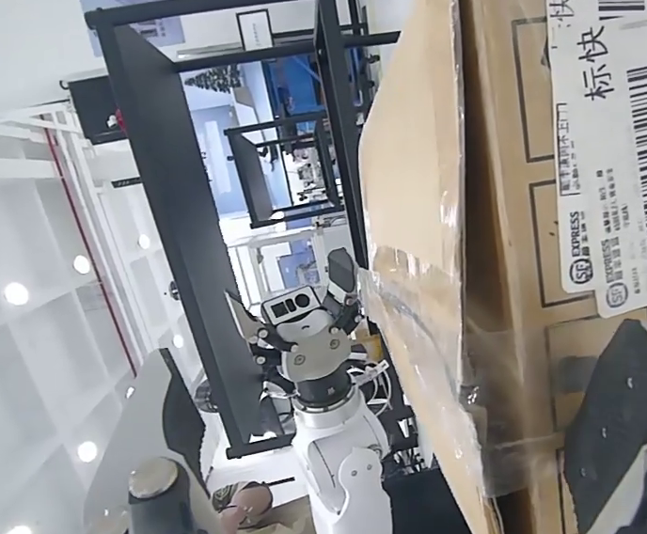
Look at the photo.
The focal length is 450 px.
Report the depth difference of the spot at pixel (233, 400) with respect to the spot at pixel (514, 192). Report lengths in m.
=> 0.810 m
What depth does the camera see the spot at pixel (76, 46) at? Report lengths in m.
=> 3.916 m
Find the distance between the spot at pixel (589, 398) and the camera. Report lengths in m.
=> 0.088 m
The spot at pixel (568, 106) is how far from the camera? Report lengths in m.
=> 0.099 m
